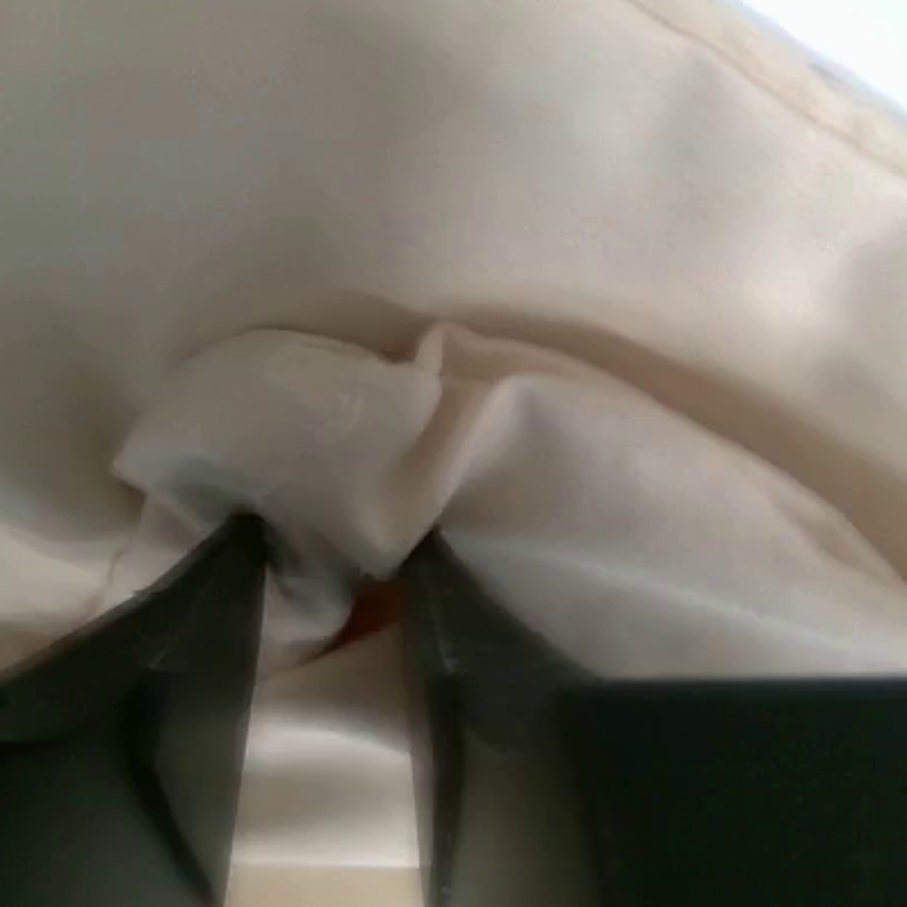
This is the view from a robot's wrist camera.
Input: I need to know whether the fabric near (361, 213) is less than 3cm from the hand's fingertips. Answer yes or no.
Output: No.
